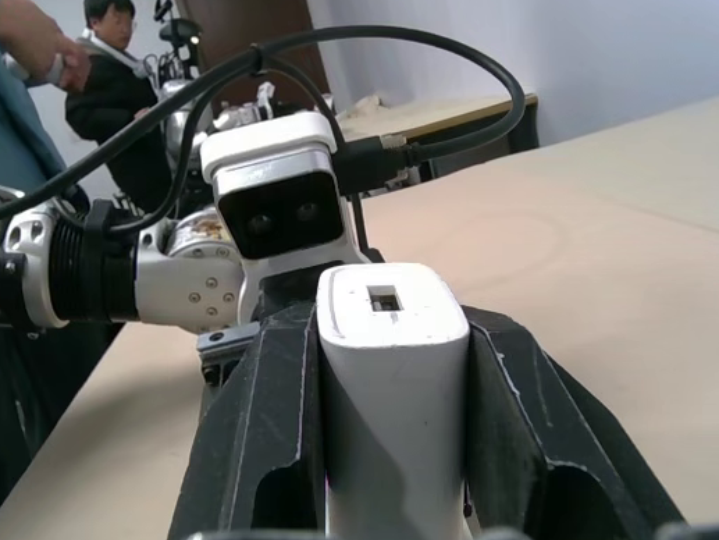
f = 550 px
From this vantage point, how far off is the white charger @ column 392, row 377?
7.6 cm.
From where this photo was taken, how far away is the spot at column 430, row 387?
7.7 cm.
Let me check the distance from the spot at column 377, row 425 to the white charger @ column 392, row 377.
0.8 cm.
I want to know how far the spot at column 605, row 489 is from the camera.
5.9 cm.
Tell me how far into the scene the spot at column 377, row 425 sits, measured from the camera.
7.8 cm.
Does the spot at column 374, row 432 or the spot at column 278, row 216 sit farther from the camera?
The spot at column 278, row 216.
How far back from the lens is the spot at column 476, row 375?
7.7 cm.
